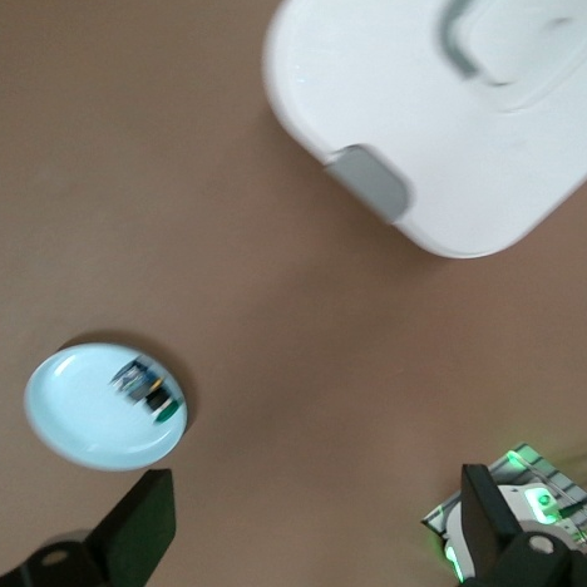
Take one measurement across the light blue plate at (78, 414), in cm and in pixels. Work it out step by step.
Physical span ≈ 18.9 cm
Edges: (25, 407), (186, 407)
Apparent span = 186 - 25 = 161 px
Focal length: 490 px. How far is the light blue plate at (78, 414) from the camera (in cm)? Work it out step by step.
Depth = focal length · physical span / apparent span = 490 · 18.9 / 161 = 57.5 cm
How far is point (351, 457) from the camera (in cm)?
66.0
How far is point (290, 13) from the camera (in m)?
0.306
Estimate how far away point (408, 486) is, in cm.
68.8
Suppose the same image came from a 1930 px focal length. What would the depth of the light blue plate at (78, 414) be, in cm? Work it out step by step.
Depth = focal length · physical span / apparent span = 1930 · 18.9 / 161 = 226.6 cm
